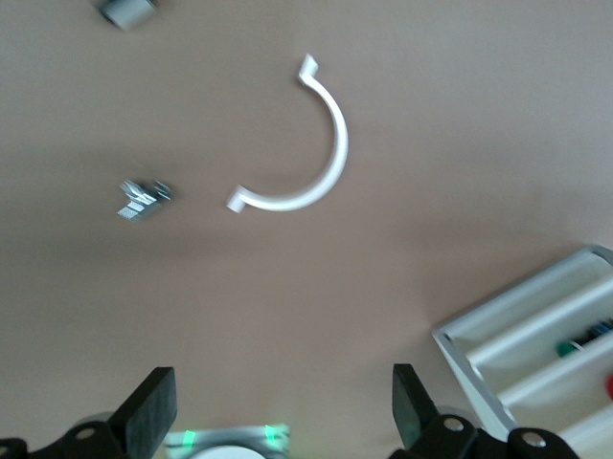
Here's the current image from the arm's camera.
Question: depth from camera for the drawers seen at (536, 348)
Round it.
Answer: 0.50 m.

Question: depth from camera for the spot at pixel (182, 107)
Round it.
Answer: 0.41 m.

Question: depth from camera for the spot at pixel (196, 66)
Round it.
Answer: 0.40 m.

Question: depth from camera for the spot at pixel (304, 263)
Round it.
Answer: 0.50 m.

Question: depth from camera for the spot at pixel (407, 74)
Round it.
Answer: 0.43 m.

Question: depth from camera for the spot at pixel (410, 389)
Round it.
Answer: 0.13 m.

